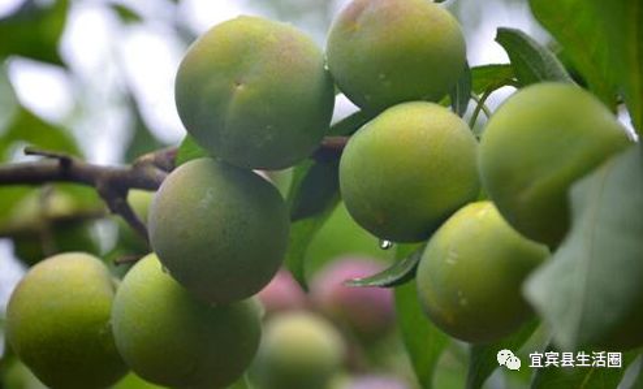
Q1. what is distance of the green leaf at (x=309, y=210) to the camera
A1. Roughly 61.4 cm

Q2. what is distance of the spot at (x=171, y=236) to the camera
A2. Roughly 53.6 cm

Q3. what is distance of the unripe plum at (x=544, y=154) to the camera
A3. Roughly 46.6 cm

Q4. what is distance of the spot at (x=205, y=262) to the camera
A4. Roughly 53.3 cm

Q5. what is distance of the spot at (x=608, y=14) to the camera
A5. Roughly 47.5 cm

